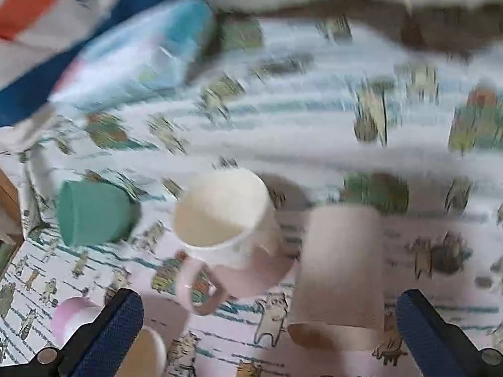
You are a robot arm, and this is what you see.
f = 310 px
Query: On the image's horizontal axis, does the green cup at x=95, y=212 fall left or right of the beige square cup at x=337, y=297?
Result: left
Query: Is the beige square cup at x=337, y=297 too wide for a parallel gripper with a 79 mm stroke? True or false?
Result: False.
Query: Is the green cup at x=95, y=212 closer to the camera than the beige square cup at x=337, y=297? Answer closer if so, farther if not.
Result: farther
